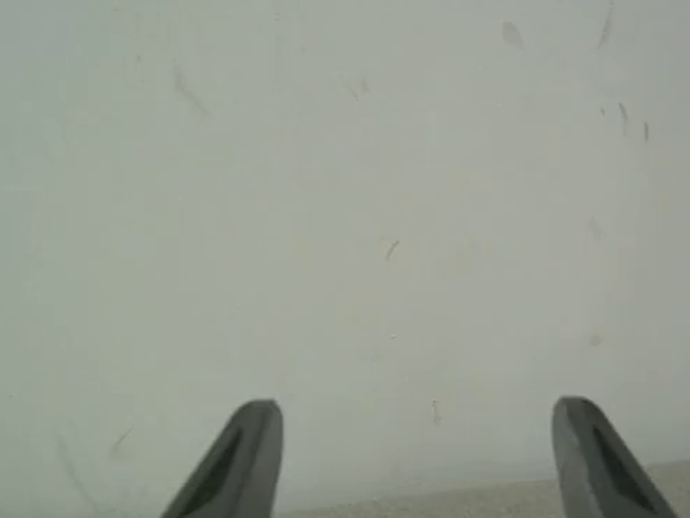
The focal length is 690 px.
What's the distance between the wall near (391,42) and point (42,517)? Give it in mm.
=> 418
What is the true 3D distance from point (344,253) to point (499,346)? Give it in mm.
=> 137
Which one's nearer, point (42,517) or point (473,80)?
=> point (473,80)
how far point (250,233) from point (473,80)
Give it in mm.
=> 172
